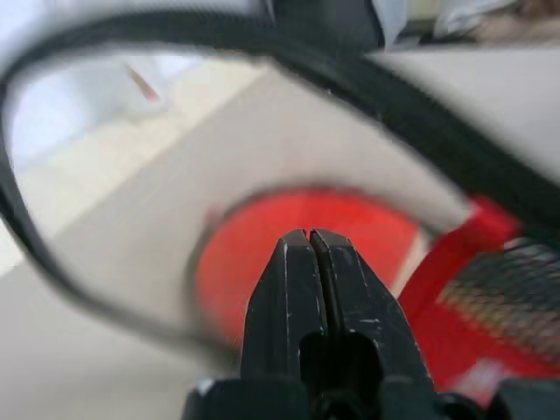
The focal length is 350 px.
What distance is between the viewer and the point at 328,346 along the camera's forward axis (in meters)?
0.06

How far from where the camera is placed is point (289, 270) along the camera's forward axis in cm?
7.2

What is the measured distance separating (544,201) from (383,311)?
2.01 inches

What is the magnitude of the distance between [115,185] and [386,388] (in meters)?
0.42

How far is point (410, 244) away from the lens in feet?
0.86

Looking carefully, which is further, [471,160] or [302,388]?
[471,160]

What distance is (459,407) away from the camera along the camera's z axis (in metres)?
0.06

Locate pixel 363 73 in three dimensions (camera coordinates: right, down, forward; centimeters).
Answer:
(1.8, -3.0, 7.4)

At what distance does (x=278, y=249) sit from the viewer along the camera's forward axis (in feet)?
0.27

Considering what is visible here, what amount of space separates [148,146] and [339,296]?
467mm

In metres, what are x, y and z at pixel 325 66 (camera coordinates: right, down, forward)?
(0.010, -0.032, 0.075)

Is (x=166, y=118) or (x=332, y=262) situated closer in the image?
(x=332, y=262)

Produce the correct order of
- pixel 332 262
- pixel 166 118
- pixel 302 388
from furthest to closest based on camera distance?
pixel 166 118 → pixel 332 262 → pixel 302 388

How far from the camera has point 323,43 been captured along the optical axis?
0.246 ft

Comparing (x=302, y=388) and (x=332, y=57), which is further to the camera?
(x=332, y=57)

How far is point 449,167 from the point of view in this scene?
0.270 feet

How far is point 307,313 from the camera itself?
63mm

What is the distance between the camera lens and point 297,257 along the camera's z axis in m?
0.08

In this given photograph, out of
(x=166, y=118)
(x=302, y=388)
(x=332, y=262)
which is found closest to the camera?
(x=302, y=388)

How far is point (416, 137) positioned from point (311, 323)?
0.159 ft

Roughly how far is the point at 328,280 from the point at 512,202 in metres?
0.05

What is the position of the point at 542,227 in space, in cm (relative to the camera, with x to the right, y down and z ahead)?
(6.4, 0.4, 8.3)
